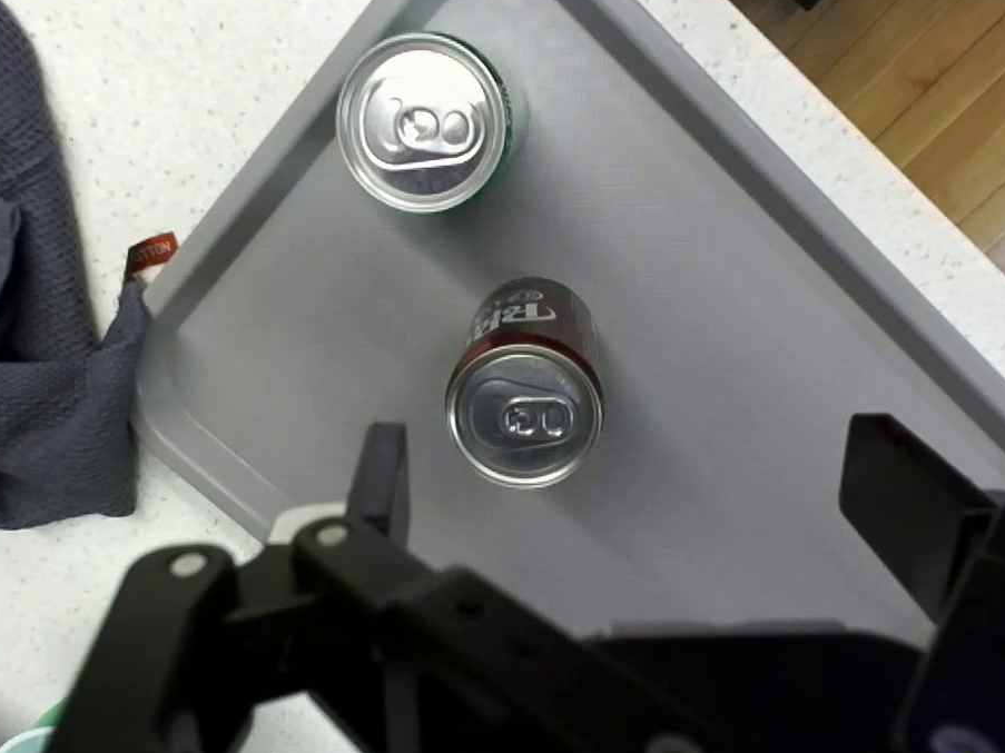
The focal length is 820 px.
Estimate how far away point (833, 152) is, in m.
0.344
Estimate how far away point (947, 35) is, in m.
1.058
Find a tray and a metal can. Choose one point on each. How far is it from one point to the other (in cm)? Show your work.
Tray: at (770, 333), depth ≈ 37.0 cm
Metal can: at (523, 388), depth ≈ 27.8 cm
Gap in the image plane ≈ 12.0 cm
Depth gap = 37.0 − 27.8 = 9.2 cm
Total distance = √(gap in the image plane² + depth gap²) = √(12.0² + 9.2²) = 15.1 cm
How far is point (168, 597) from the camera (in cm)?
10.1
